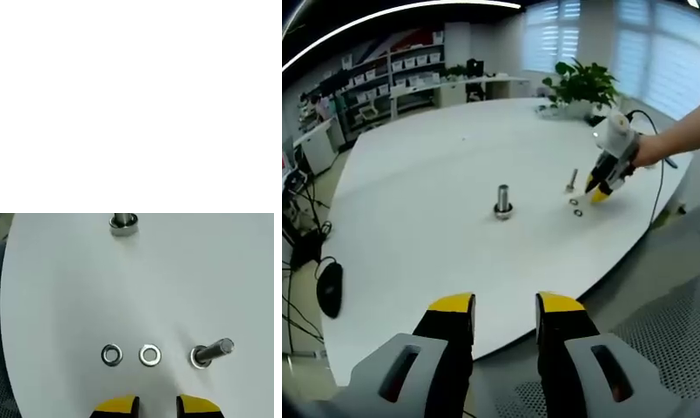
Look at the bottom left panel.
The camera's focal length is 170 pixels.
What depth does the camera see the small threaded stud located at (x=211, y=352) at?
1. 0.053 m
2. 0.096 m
2. 0.096 m
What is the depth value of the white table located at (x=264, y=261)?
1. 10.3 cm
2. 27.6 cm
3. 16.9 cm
3. 16.9 cm
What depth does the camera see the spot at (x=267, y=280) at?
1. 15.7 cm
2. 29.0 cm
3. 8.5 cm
1. 15.7 cm
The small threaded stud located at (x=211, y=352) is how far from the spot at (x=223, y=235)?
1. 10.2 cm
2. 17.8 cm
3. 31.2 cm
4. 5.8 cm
2. 17.8 cm
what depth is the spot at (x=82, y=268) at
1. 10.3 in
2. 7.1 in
2. 7.1 in
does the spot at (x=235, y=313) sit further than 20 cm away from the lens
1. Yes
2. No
2. No
